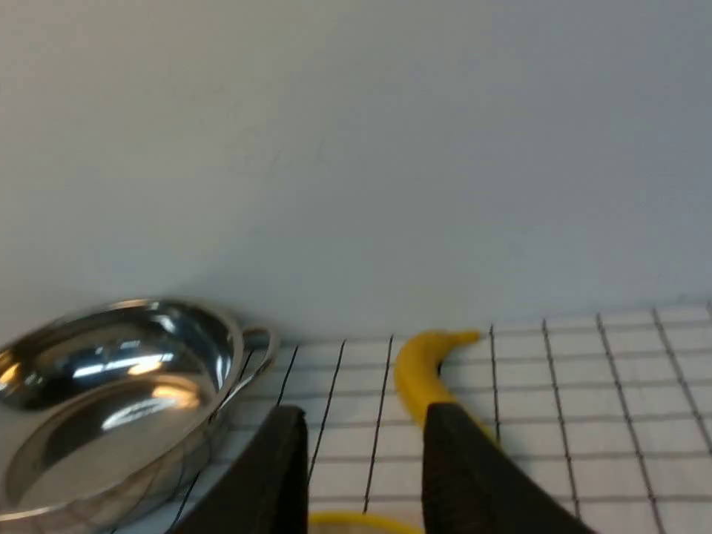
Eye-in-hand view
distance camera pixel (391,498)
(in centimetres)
47.6 centimeters
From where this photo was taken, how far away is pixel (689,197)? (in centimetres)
53.9 centimeters
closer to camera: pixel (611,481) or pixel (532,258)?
pixel (611,481)
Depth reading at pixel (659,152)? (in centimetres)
51.9 centimeters
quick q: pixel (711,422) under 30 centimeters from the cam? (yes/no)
no
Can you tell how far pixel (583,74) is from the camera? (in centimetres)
49.0 centimeters
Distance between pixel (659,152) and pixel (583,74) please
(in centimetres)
8.9 centimeters
